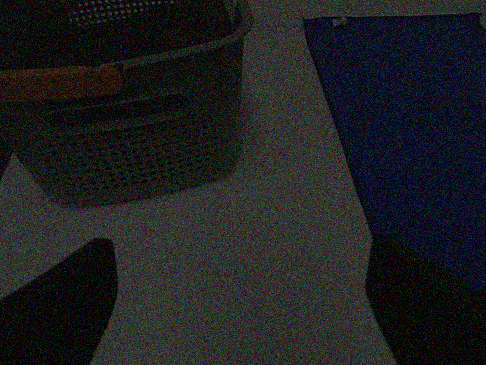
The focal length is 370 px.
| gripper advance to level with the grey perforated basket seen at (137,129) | 24 cm |
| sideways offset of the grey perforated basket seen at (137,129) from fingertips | left by 10 cm |
